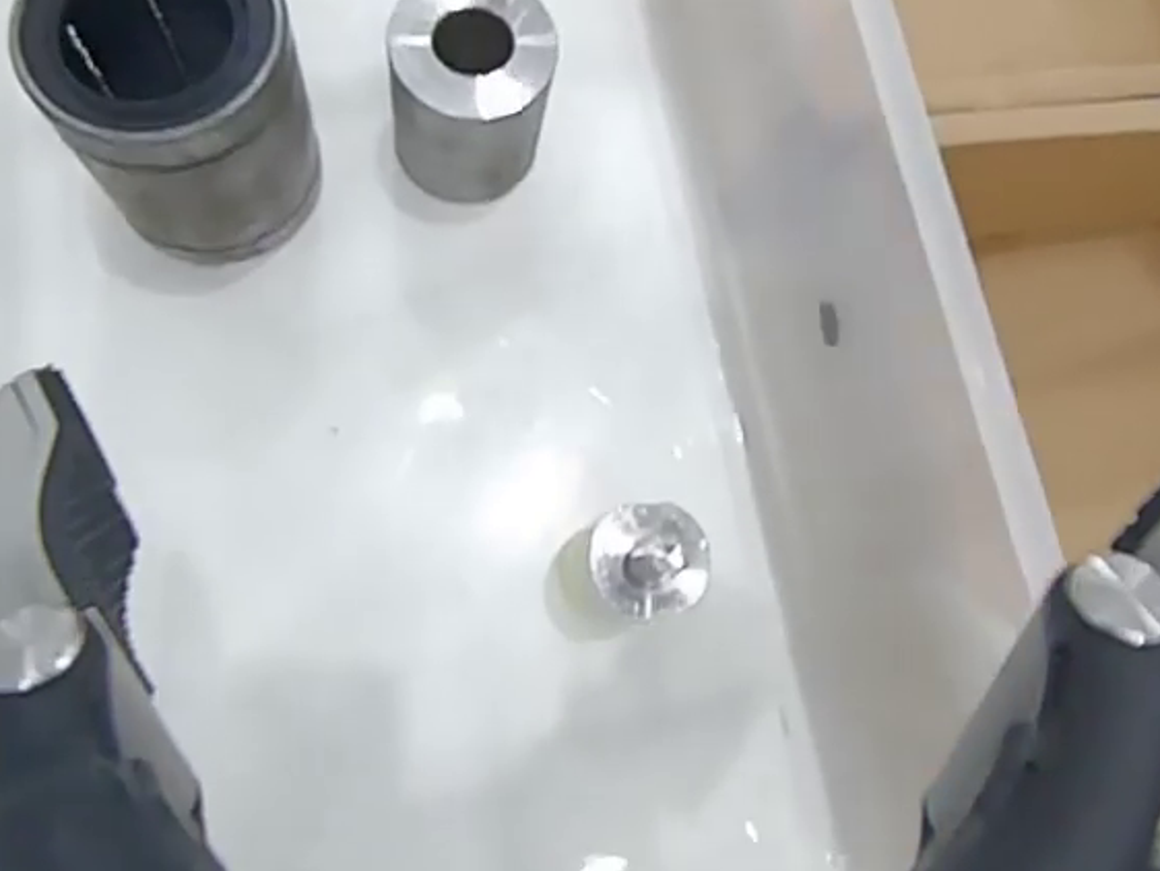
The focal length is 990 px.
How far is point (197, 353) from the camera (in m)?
0.243
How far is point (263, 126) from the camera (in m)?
0.203
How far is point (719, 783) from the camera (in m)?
0.235
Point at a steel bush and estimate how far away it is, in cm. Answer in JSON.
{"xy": [469, 85], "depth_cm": 21.9}
